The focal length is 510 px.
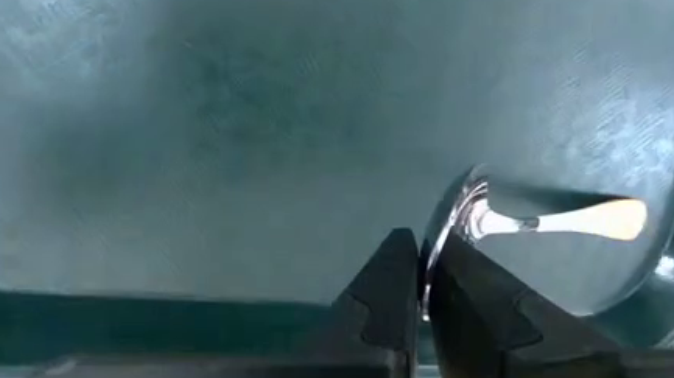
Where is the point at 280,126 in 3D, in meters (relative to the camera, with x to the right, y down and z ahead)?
(-0.018, -0.020, 0.165)

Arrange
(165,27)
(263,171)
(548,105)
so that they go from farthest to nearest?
1. (548,105)
2. (263,171)
3. (165,27)

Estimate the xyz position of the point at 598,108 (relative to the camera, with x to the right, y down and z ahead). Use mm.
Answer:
(107, -33, 197)

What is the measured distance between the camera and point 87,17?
0.14 meters

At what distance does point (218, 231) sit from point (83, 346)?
52 millimetres

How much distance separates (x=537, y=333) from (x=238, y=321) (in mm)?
133

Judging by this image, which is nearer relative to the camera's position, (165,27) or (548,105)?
(165,27)

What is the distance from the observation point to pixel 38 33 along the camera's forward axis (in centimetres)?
14.0

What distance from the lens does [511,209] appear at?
199 mm

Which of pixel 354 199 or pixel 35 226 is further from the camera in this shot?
pixel 354 199

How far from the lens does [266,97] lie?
0.16 metres

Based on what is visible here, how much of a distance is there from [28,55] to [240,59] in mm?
56

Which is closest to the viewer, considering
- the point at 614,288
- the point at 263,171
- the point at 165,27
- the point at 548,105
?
the point at 165,27

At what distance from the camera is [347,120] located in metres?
0.17

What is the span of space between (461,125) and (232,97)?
0.268 ft

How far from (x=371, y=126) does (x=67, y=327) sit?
0.11 meters

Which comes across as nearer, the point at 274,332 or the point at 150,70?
the point at 150,70

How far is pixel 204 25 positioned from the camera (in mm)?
150

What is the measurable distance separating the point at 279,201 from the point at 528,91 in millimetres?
102

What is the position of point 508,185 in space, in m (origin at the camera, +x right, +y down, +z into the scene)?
(0.068, -0.001, 0.195)

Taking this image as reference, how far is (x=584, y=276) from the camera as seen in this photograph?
0.721 feet

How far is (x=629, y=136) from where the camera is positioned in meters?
0.21

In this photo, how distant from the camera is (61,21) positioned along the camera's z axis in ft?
0.46
